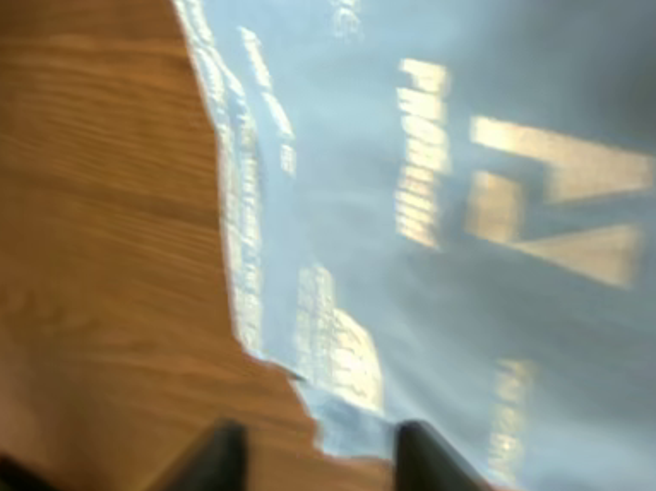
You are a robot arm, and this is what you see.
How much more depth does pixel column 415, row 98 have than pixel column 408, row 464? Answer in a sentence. Pixel column 415, row 98 is farther by 86 millimetres.
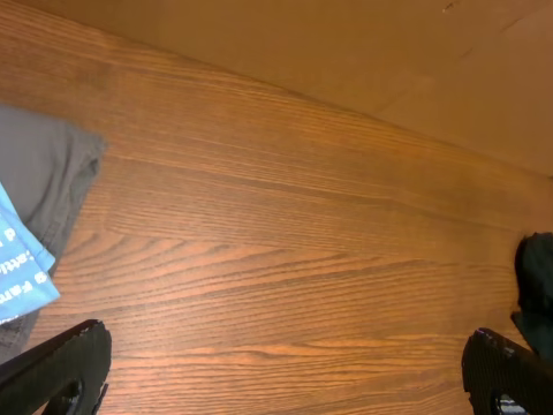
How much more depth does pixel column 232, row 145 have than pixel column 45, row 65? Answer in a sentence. Pixel column 232, row 145 is farther by 89 millimetres.
